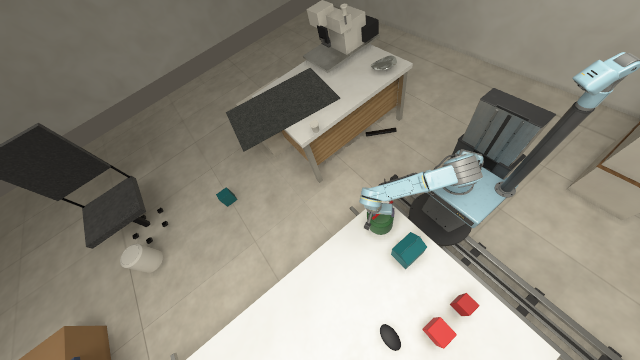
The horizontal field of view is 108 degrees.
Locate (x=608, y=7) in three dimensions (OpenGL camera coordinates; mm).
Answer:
(2265, 1354, -1845)

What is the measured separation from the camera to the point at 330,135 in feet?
7.10

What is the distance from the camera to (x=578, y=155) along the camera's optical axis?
6.683 ft

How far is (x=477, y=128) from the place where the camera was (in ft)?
3.83

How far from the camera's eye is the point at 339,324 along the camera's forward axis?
1.11 metres

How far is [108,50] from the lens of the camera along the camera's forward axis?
3.72 meters

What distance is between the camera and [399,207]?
6.874ft

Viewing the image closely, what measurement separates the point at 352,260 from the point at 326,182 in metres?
1.26

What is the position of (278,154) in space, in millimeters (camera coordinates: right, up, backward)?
(-487, 299, -2756)

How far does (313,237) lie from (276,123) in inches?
42.35

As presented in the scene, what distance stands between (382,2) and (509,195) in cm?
354.6

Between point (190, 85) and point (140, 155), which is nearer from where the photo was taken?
point (140, 155)

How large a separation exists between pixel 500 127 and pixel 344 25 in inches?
62.26

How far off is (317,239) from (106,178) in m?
3.13

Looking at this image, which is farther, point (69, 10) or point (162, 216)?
point (69, 10)

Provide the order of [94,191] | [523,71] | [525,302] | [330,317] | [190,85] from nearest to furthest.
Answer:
[330,317] < [525,302] < [523,71] < [94,191] < [190,85]

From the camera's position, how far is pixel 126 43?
3.79m

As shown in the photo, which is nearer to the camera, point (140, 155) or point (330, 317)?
point (330, 317)

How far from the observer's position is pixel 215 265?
2.23 meters

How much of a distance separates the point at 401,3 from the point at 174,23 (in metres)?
3.68

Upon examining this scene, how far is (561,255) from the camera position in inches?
66.98

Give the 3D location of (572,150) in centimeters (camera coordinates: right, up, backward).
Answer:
(222.4, 26.0, -207.0)

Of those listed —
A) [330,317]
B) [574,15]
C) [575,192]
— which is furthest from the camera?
[574,15]
